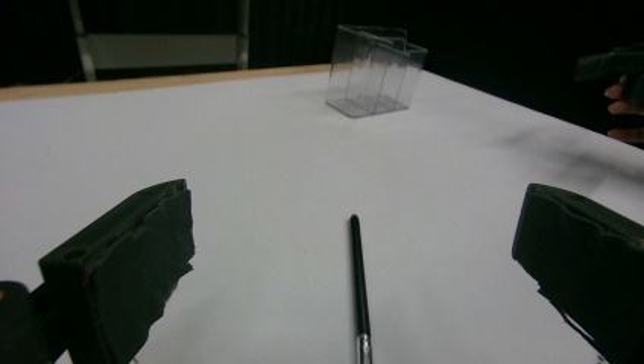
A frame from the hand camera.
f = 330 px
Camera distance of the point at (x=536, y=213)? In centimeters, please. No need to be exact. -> It's about 8 centimeters away.
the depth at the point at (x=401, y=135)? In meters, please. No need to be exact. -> Depth: 0.41 meters.
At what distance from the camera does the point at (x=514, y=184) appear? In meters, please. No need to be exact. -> Looks like 0.36 meters.
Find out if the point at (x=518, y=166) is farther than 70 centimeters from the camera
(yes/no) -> No
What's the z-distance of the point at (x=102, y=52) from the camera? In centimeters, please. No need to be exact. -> That's 149 centimeters.
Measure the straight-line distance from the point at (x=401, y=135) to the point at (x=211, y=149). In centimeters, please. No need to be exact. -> approx 23 centimeters
